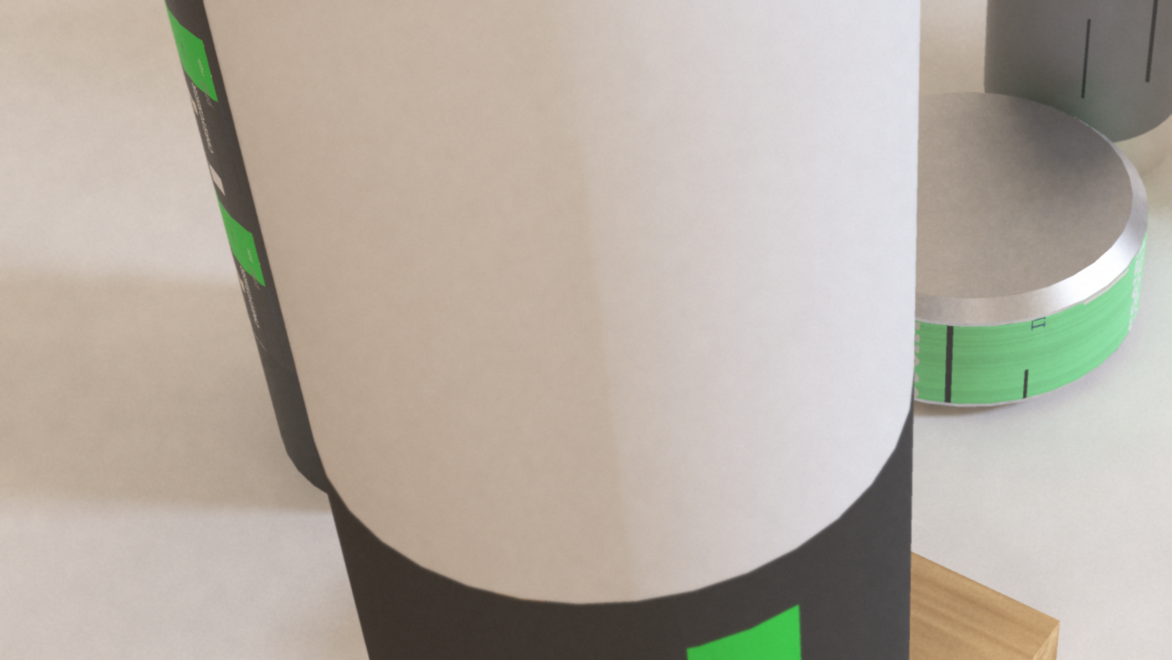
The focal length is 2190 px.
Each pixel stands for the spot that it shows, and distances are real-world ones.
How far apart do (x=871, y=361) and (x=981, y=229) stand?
9.45 inches

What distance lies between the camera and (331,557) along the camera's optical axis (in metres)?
0.51

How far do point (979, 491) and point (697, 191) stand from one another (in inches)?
10.84

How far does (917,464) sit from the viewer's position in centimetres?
51.1

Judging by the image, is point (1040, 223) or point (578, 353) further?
point (1040, 223)

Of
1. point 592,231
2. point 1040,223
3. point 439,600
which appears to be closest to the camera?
point 592,231

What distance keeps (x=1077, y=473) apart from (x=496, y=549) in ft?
0.83

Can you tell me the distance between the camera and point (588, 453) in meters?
0.27

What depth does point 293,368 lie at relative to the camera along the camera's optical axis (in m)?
0.49

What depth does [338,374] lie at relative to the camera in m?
0.28

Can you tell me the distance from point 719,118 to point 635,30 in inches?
0.54

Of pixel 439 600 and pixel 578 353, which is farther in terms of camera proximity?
pixel 439 600

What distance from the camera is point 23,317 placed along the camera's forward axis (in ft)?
1.89

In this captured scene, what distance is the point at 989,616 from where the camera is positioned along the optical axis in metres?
0.44

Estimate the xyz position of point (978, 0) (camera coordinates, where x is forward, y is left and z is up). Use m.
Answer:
(0.641, -0.115, 0.096)

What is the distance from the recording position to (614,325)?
0.836 ft

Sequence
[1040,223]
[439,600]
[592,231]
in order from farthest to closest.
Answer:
1. [1040,223]
2. [439,600]
3. [592,231]

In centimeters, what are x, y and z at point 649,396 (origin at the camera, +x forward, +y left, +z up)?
(26.3, -0.8, -0.8)

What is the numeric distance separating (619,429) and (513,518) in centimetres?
2.2

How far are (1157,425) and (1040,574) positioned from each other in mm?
54

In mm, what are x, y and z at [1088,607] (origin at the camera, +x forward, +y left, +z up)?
(476, -109, -60)

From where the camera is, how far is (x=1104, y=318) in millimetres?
512
